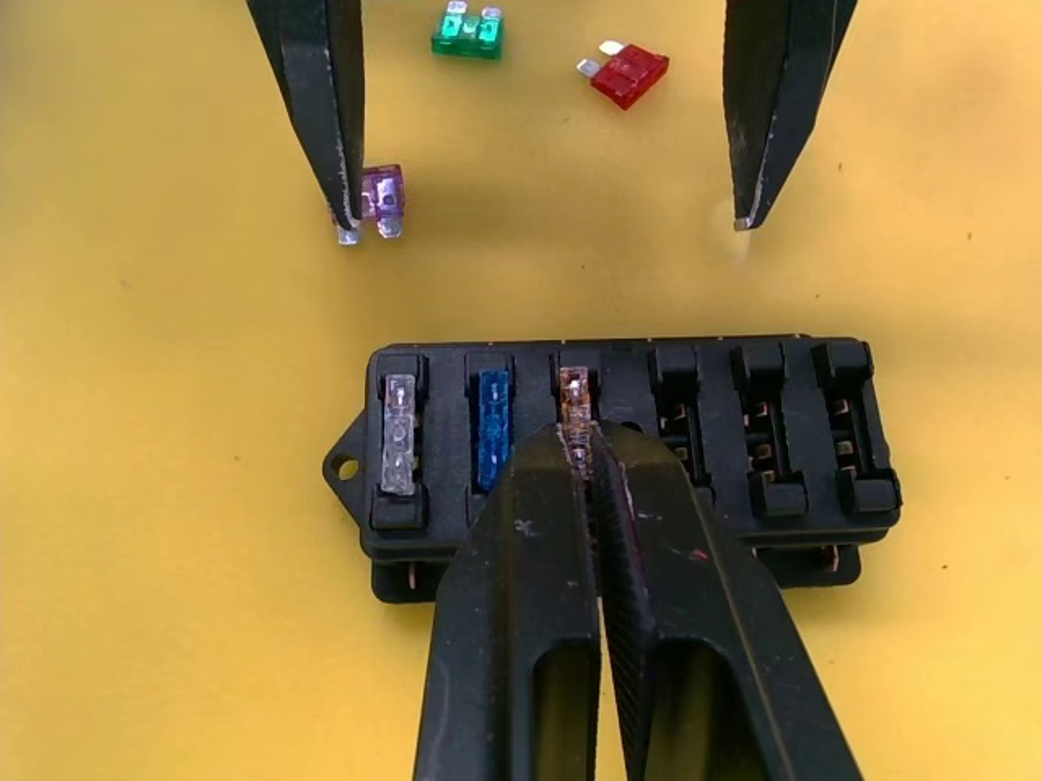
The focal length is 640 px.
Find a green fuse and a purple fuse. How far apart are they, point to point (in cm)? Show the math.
Green fuse: at (468, 36), depth ≈ 16.7 cm
Purple fuse: at (381, 183), depth ≈ 14.6 cm
Offset in the image plane ≈ 4.9 cm
Depth offset = 16.7 − 14.6 = 2.1 cm
Straight-line distance = √(offset in the image plane² + depth offset²) = √(4.9² + 2.1²) = 5.3 cm
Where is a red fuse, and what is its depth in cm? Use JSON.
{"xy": [635, 69], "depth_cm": 16.8}
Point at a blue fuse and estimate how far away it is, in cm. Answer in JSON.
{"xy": [494, 383], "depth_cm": 11.5}
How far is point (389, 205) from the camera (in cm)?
14.6
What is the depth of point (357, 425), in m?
0.125
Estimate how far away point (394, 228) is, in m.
0.149
